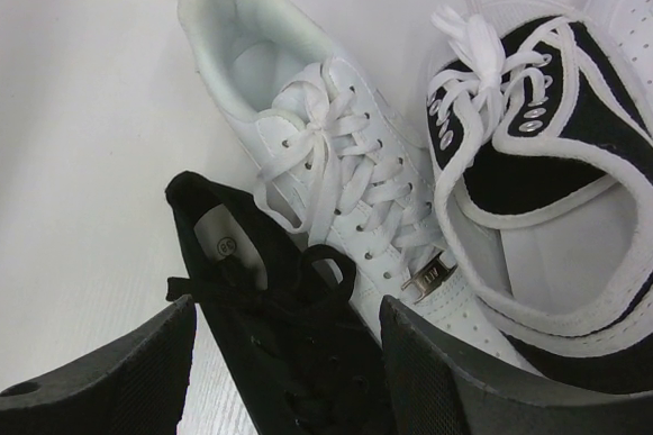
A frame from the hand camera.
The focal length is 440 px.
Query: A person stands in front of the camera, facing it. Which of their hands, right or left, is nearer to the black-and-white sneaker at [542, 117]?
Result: Left
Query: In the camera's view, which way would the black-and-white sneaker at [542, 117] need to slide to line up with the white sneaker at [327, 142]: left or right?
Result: Left
